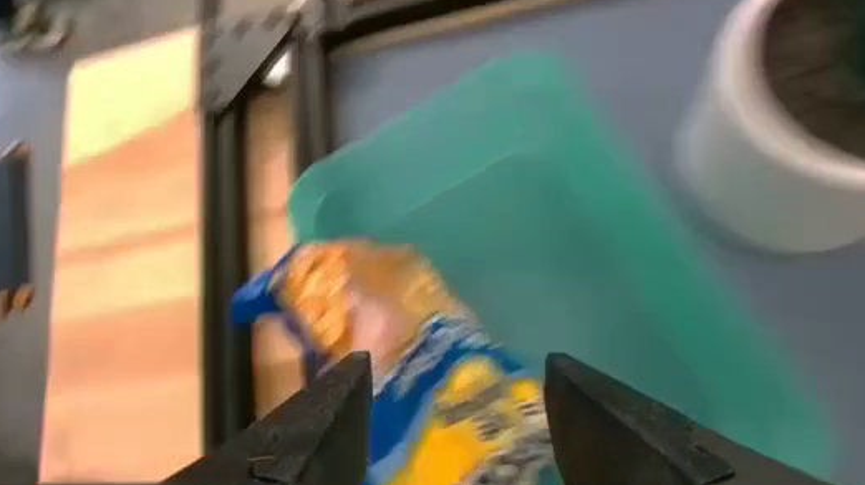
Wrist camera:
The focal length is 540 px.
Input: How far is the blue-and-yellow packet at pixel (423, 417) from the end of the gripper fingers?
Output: Approximately 4.6 centimeters.
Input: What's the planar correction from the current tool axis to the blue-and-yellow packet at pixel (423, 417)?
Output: 0.7 centimeters left, 3.2 centimeters down.
